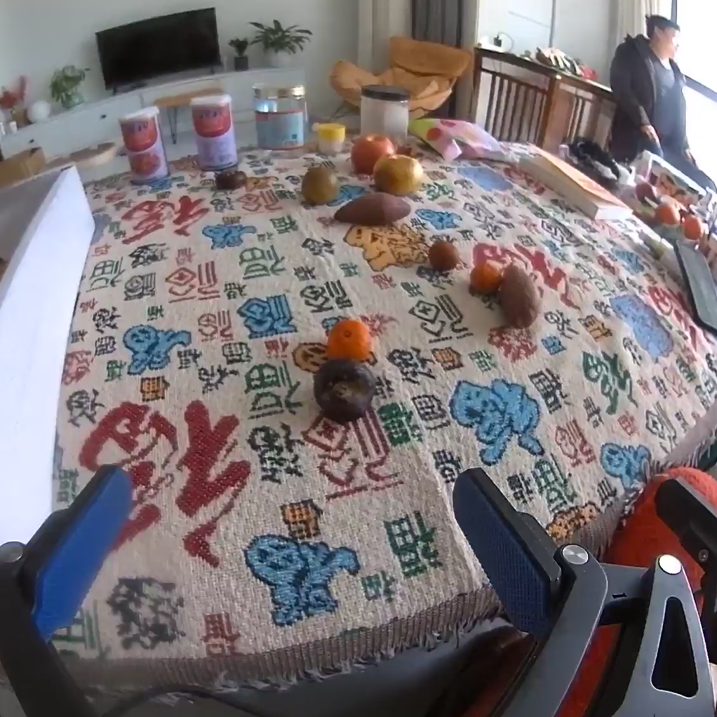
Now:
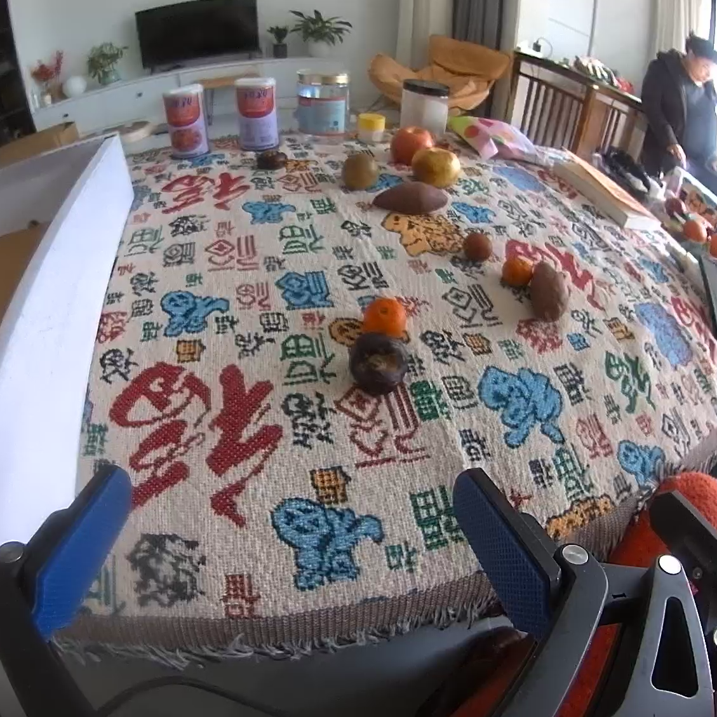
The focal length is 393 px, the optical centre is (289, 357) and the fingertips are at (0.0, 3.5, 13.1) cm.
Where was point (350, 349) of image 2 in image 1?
[315, 376]
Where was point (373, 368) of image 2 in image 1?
[338, 396]
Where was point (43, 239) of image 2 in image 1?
[3, 277]
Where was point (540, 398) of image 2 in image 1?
[516, 409]
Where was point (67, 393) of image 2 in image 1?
[35, 436]
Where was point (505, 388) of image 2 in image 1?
[479, 403]
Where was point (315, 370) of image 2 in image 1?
[281, 401]
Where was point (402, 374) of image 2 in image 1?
[370, 398]
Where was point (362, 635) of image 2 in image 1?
[346, 664]
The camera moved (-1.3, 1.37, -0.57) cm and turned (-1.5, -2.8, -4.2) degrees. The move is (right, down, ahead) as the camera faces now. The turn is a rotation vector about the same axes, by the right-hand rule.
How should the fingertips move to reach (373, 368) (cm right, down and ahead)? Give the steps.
In image 1: (338, 396)
Lens distortion: small
Without the rotation = (338, 396) rotated by (1.5, 2.8, 4.2) degrees = (355, 390)
Shift in y = 390 - 368 = 22 px
Pixels from centre = 390 - 357 = 33 px
Depth = (focal length * move down - pixels from centre * move ahead) / shift = (393 * 1.37 - 33 * (-0.57)) / 22 = (538.41 - (-18.81)) / 22 = 557.22 / 22 = 25.3 cm
Right of the camera = (x - centre x) * depth / focal length = (373 - 289) * 25.3 / 393 = 5.4 cm
Down from the camera = (y - centre y) * depth / focal length = (368 - 357) * 25.3 / 393 = 0.7 cm
From the fingertips = (right, down, depth) - fingertips = (5.4, 0.7, 25.3) - (0.0, 3.5, 13.1) = (5.4, -2.8, 12.2) cm
Between the fingers? no
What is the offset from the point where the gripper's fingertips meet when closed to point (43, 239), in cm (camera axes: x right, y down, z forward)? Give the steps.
In image 1: (3, 277)
Lens distortion: too large to triangulate
Depth: about 23.7 cm
Right of the camera: about -18.0 cm
Down from the camera: about -8.6 cm
From the fingertips = (right, down, depth) - fingertips = (-18.0, -8.6, 23.7) - (0.0, 3.5, 13.1) = (-18.0, -12.1, 10.6) cm
Between the fingers? no
